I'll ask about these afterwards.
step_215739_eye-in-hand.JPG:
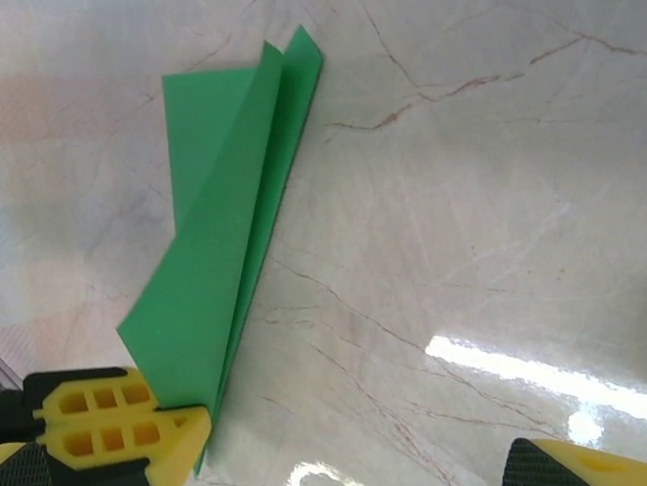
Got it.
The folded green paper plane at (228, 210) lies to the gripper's left.
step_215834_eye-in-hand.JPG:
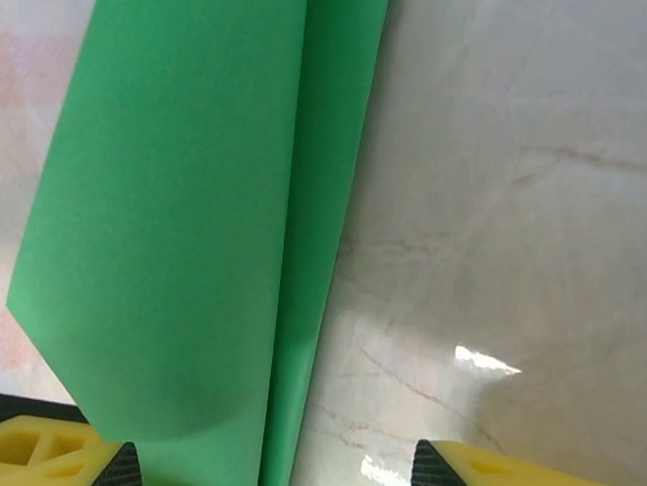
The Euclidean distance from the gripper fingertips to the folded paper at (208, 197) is 5 centimetres.
